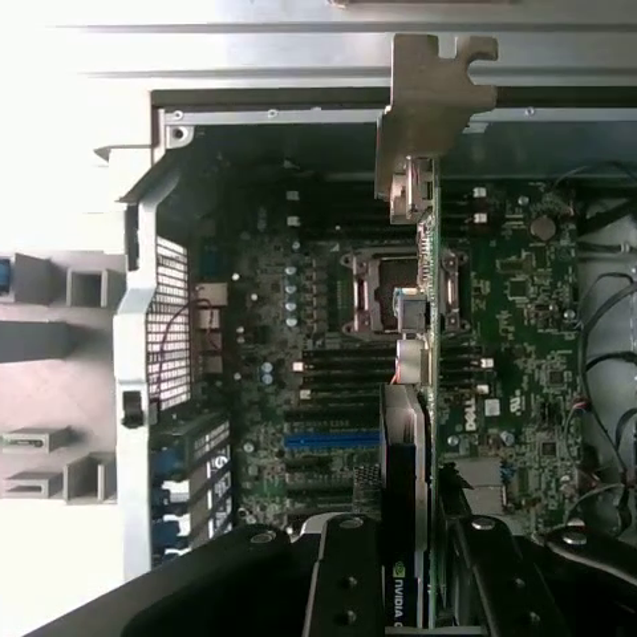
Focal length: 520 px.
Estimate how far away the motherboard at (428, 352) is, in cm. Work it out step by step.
Physical size ~ 28.3 cm
Opposite edges: (225, 354), (574, 352)
Apparent size = sqrt((574 - 225)**2 + (354 - 352)**2) = 349 px
Depth = focal length * physical size / apparent size = 520 * 28.3 / 349 = 42.2 cm
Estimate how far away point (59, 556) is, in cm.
43.1
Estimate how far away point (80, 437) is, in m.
0.431
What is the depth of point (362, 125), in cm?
29.3
